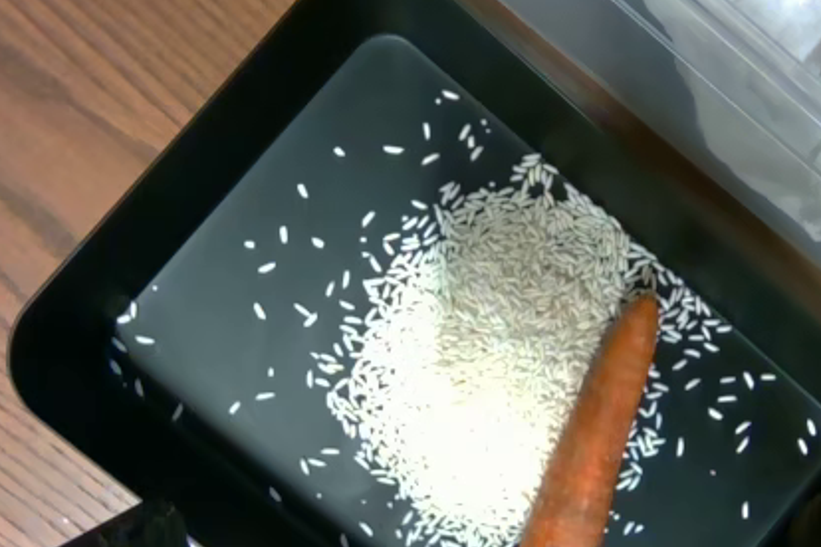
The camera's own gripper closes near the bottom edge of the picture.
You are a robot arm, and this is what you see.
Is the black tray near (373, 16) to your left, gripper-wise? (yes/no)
yes
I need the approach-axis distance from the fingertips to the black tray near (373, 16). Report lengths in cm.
about 18.4 centimeters
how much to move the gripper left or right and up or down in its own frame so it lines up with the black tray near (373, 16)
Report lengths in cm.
left by 4.1 centimeters, then up by 6.4 centimeters
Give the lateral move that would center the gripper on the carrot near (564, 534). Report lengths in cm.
right by 2.8 centimeters
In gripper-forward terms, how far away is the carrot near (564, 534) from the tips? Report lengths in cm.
about 9.5 centimeters
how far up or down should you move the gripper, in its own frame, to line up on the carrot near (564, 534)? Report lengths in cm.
down by 9.8 centimeters
